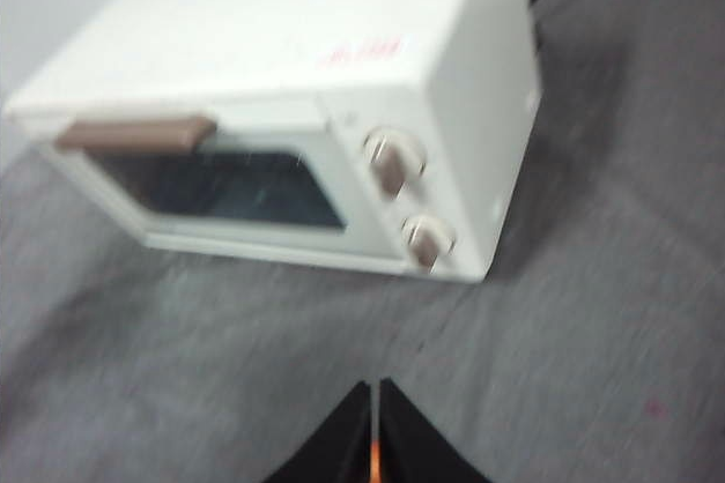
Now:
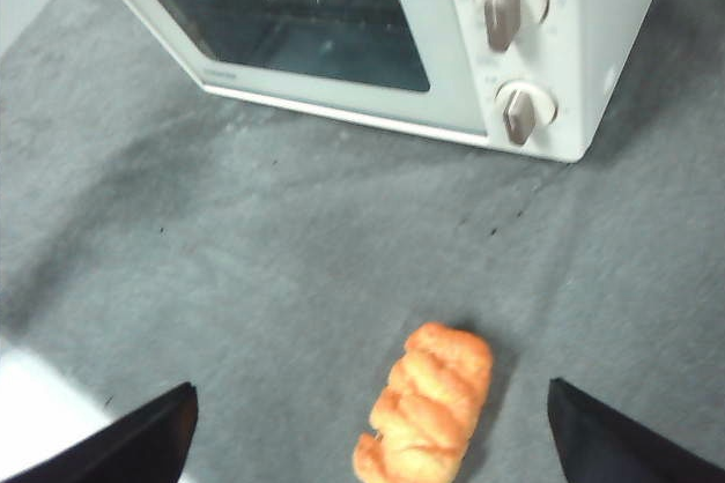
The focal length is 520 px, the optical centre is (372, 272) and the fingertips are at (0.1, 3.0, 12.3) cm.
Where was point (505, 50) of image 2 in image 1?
[396, 196]
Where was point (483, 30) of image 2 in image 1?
[377, 183]
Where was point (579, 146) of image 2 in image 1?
[480, 268]
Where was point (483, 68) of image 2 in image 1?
[384, 210]
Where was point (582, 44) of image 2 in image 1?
[459, 187]
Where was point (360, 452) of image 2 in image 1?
out of view
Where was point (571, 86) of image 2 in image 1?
[459, 219]
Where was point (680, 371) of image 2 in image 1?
[602, 466]
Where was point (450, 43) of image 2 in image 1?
[355, 191]
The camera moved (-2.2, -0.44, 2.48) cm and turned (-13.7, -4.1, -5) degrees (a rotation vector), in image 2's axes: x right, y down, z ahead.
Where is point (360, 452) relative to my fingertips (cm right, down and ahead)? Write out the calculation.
Match in image 1: out of view, so can't triangulate
Depth by eye ≈ 29.9 cm
Right of the camera = (x - centre x) × depth / focal length = (360 - 372) × 29.9 / 520 = -0.7 cm
Down from the camera = (y - centre y) × depth / focal length = (452 - 272) × 29.9 / 520 = 10.3 cm
From the fingertips = (right, down, depth) - fingertips = (-0.7, 10.3, 29.9) - (0.1, 3.0, 12.3) = (-0.8, 7.3, 17.6) cm
Is that point where the fingertips would close? no
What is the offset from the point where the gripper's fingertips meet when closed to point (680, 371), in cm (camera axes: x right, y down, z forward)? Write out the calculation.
Match in image 1: (602, 466)
Lens distortion: small
With the camera's turn undone = (602, 466) rotated by (13.7, 4.1, 5) degrees = (620, 358)
Parallax in x = 620 - 680 = -60 px
Pixels from centre = 620 - 372 = 248 px
Depth = (focal length × move right - pixels from centre × move ahead) / parallax = (520 × (-2.2) - 248 × 2.48) / (-60) = (-1144 - 615.04) / (-60) = -1759.04 / (-60) = 29.3 cm
Right of the camera ≈ 17.2 cm
Down from the camera ≈ 5.6 cm
From the fingertips = (right, down, depth) - fingertips = (17.2, 5.6, 29.3) - (0.1, 3.0, 12.3) = (17.1, 2.6, 17.0) cm
Is that point where the fingertips would close? no
